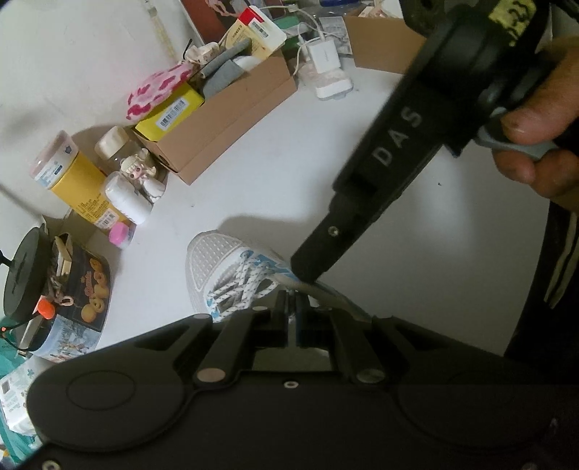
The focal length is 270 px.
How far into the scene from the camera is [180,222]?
1.254ft

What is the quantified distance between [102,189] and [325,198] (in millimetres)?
358

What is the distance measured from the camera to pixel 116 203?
1.231ft

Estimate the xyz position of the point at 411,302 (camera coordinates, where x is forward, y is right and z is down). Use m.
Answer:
(0.225, 0.111, 0.063)

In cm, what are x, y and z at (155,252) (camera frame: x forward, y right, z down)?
(36.8, -20.4, 2.8)

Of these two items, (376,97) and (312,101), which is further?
(312,101)

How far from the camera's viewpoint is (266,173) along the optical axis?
0.38m

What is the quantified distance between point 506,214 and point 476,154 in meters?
0.10

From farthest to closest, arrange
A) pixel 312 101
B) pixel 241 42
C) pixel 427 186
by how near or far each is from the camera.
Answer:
pixel 312 101 > pixel 241 42 > pixel 427 186

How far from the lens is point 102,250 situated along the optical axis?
1.393 ft

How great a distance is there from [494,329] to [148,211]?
51.0 centimetres

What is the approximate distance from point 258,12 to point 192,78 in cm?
15.7

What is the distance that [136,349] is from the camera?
0.206ft

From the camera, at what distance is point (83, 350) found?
29.0 cm

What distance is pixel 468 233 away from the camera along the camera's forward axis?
0.24 meters

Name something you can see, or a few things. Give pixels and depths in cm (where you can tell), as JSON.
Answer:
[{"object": "white table", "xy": [416, 253], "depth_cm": 24.8}, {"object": "speckled lace", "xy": [250, 280]}]

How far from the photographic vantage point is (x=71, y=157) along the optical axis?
304 mm

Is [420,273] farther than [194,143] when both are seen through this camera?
No
